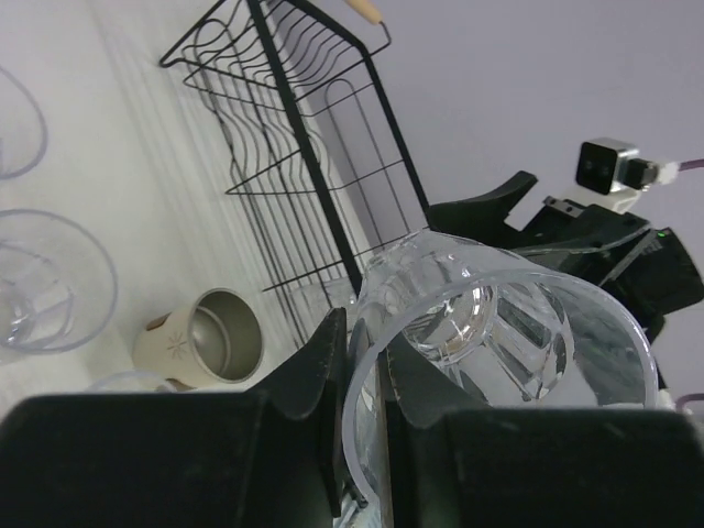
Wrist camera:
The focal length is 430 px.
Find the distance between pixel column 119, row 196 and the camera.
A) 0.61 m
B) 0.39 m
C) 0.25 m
B)
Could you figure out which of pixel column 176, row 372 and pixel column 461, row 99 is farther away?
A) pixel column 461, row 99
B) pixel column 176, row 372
A)
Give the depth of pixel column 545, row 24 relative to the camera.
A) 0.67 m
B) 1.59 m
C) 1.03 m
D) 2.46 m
A)
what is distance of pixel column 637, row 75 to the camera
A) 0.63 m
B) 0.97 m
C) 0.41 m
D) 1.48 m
A)
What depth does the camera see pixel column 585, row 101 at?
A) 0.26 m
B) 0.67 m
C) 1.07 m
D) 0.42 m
B)
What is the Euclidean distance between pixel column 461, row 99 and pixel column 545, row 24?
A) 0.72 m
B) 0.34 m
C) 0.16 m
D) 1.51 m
C)
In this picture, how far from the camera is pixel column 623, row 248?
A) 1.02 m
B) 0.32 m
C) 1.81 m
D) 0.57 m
B)
